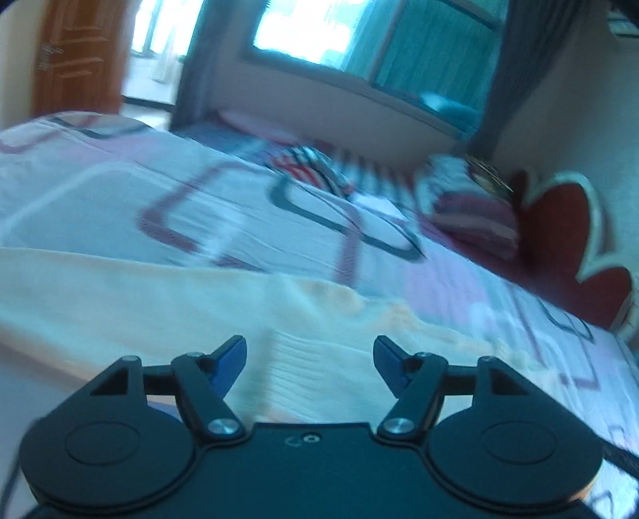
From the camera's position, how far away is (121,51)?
1.545 metres

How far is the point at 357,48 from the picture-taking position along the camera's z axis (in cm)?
168.7

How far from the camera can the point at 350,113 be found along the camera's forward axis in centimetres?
168.1

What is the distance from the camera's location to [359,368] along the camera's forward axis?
0.243 m

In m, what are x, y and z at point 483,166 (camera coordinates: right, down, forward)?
(0.949, -0.581, 1.385)

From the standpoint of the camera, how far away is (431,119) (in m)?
1.626

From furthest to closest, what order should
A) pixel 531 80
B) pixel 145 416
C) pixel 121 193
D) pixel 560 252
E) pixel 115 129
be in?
pixel 531 80 → pixel 560 252 → pixel 115 129 → pixel 121 193 → pixel 145 416

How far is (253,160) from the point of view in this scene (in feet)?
3.920

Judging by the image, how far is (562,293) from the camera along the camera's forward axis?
978 millimetres

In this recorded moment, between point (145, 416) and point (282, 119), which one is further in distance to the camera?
point (282, 119)

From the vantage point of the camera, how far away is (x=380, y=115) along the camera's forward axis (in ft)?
5.454

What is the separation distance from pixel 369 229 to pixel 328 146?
1.469 metres

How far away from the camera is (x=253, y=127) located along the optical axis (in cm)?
150.1

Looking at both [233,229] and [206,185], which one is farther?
[206,185]

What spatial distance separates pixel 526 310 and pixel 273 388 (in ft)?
1.576

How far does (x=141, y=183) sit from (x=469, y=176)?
1466 mm

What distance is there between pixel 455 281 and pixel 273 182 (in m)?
0.321

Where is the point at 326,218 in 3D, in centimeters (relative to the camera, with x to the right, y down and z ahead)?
(1.9, -7.5, 41.9)

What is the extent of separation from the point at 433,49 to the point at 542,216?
142.6 centimetres

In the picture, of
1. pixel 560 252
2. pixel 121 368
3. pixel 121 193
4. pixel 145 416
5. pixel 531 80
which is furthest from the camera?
pixel 531 80

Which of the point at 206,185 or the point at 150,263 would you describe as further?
the point at 206,185

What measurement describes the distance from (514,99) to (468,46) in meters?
0.594

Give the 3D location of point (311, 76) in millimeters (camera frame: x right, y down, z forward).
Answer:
(-10, -1219, 1582)
